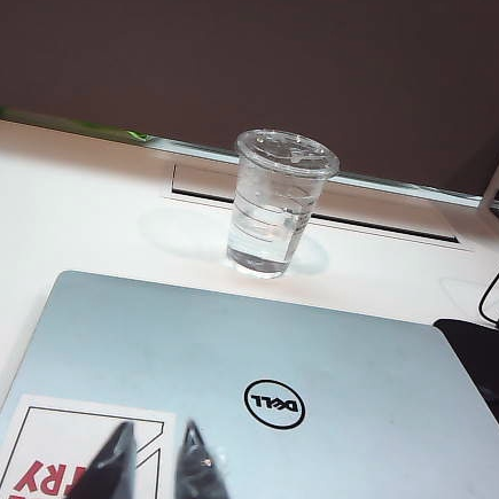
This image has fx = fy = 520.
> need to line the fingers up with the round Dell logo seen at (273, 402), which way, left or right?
right
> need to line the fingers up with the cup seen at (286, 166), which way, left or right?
right
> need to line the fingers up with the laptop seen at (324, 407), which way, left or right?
right
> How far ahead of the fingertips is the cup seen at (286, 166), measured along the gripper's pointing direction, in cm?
34.9
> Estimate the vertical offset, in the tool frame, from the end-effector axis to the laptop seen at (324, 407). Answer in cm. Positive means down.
18.5
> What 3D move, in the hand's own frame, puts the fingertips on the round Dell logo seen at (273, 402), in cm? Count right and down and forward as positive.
4.8, 17.8, 17.7
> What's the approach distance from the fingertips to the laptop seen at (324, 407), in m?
0.179
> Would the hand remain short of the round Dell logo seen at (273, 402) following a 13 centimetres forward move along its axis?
Yes.
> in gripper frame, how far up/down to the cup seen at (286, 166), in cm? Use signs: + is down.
8.4
